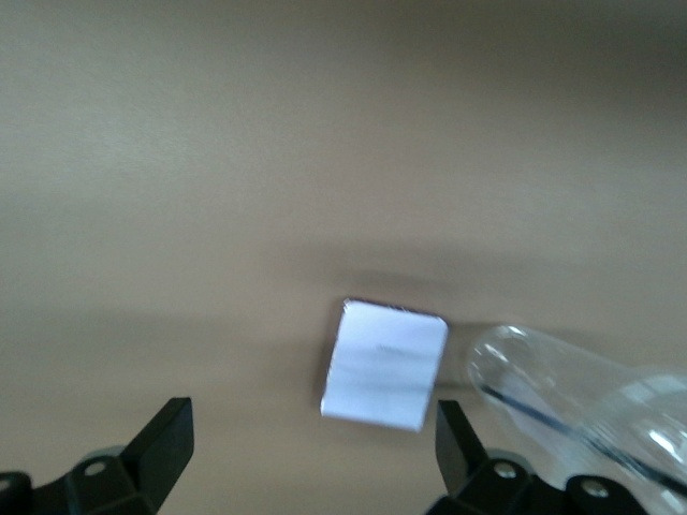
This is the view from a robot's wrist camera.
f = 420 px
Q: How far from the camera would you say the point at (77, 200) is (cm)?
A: 27.0 centimetres
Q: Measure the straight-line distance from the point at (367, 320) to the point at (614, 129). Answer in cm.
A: 23.1 centimetres
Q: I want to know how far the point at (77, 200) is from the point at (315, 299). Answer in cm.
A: 17.0 centimetres
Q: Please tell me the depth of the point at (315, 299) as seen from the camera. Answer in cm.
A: 29.7 centimetres
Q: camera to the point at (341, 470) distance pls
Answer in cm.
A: 31.6 centimetres
